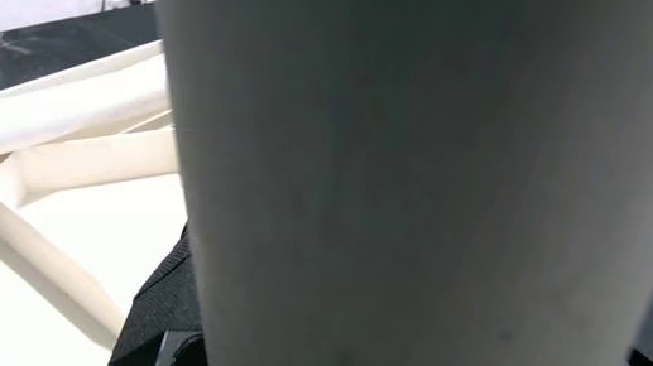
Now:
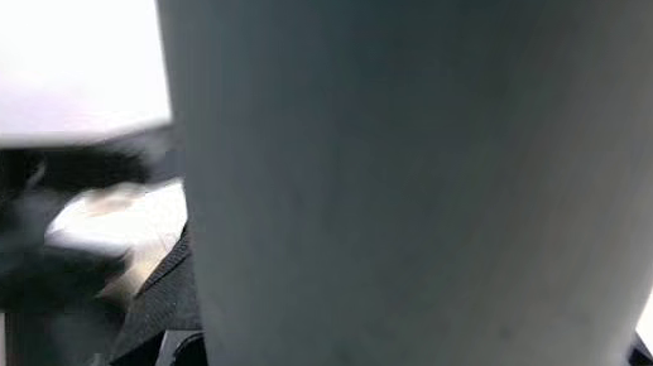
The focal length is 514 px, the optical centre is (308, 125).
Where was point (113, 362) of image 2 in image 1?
on the gripper
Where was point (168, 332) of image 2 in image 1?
on the gripper
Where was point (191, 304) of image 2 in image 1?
on the gripper
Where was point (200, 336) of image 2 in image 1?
on the gripper
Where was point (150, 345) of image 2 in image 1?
on the gripper
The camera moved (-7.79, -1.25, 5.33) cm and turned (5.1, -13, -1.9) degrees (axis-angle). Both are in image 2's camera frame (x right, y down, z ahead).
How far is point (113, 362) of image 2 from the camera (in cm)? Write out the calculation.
Same point in image 1: it moves with the camera, so can't triangulate
Estimated depth ≈ 6.5 cm
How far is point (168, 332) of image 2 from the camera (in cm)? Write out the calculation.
Same point in image 1: it moves with the camera, so can't triangulate
Estimated depth ≈ 6.5 cm
